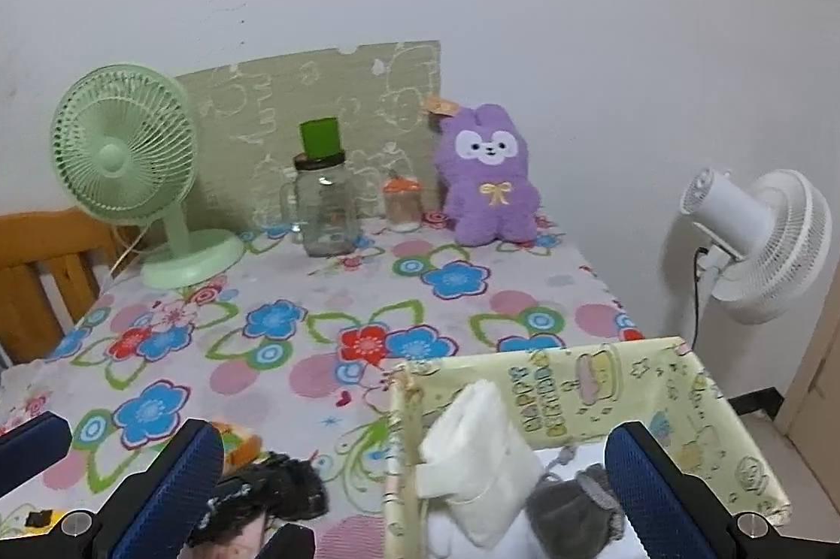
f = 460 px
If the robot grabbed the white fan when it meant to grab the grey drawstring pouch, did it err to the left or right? right
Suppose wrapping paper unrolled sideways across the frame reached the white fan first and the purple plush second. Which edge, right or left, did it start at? right
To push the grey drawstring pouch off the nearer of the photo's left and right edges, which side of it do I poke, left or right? left
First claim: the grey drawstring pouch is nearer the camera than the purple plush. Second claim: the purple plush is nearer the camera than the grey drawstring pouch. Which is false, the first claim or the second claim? the second claim
